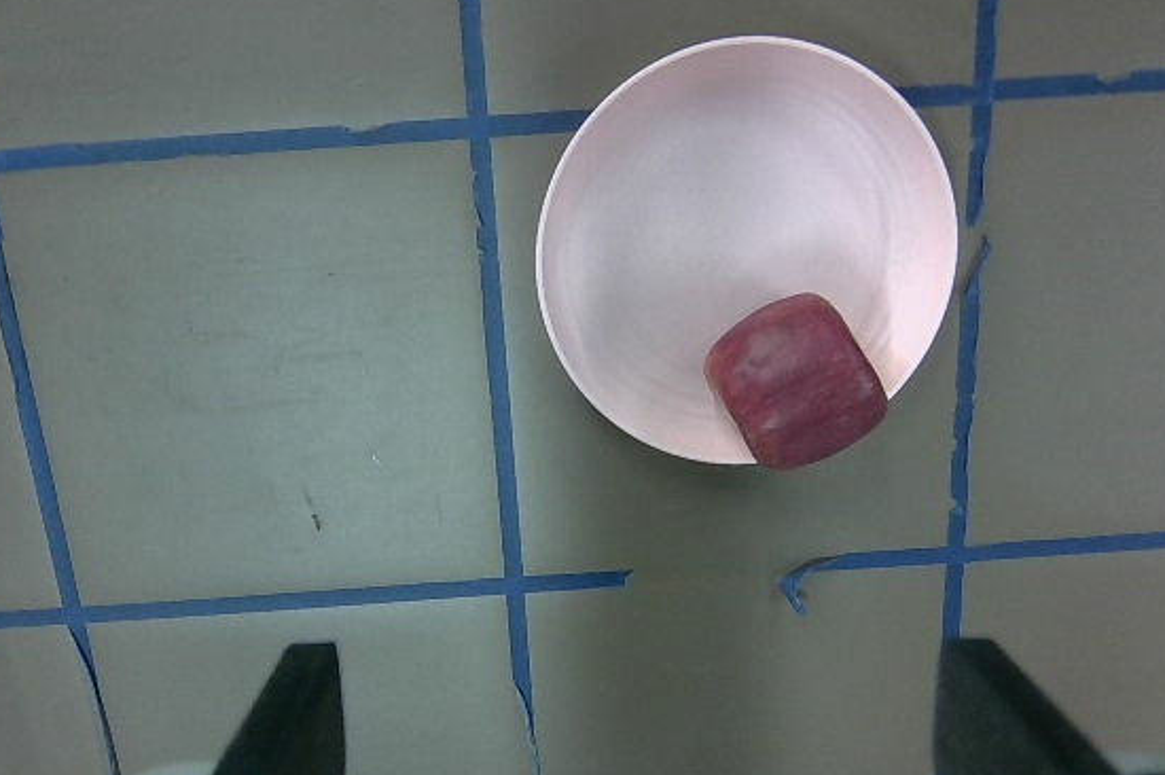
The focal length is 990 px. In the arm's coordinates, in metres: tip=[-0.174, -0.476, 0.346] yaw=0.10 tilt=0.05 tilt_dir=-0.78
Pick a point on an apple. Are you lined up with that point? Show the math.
Apple: at (795, 377)
Going straight down, the gripper lands at: (581, 336)
Gap right in the picture ≈ 0.090 m
Gap up in the picture ≈ -0.012 m
Picture right, in the arm's axes = (cos(yaw), sin(yaw)) = (cos(0.10), sin(0.10)) = (0.995, 0.100)
Picture up, in the arm's axes = (-sin(yaw), cos(yaw)) = (-0.100, 0.995)
Move = gap right × picture right + gap up × picture up = 0.090 × (0.995, 0.100) + (-0.012) × (-0.100, 0.995) = (0.091, -0.003) m
Target = tip + move = (-0.174, -0.476) + (0.091, -0.003) = (-0.083, -0.479) m
Length of the move = √(0.091² + (-0.003)²) = 0.091 m
Lined up (within 0.02 m)? 0.091 ≥ 0.02, so no
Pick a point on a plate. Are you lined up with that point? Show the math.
Plate: at (719, 193)
Going straight down, the gripper lands at: (581, 336)
Gap right in the picture ≈ 0.067 m
Gap up in the picture ≈ 0.065 m
Picture right, in the arm's axes = (cos(yaw), sin(yaw)) = (cos(0.10), sin(0.10)) = (0.995, 0.100)
Picture up, in the arm's axes = (-sin(yaw), cos(yaw)) = (-0.100, 0.995)
Move = gap right × picture right + gap up × picture up = 0.067 × (0.995, 0.100) + 0.065 × (-0.100, 0.995) = (0.060, 0.071) m
Target = tip + move = (-0.174, -0.476) + (0.060, 0.071) = (-0.114, -0.405) m
Length of the move = √(0.060² + 0.071²) = 0.093 m
Lined up (within 0.02 m)? 0.093 ≥ 0.02, so no
